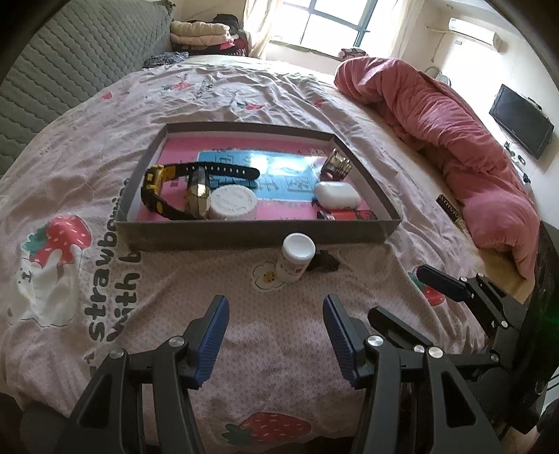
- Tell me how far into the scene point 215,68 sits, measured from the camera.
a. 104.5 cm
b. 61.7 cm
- b. 61.7 cm
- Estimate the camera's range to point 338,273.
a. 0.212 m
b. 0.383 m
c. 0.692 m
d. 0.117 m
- a. 0.212 m
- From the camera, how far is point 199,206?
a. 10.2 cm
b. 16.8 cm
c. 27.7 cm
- b. 16.8 cm
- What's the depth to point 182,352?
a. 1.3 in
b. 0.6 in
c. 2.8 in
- c. 2.8 in
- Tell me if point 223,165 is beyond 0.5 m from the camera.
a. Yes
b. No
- b. No
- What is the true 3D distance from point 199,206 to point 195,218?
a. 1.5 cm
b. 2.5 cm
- a. 1.5 cm
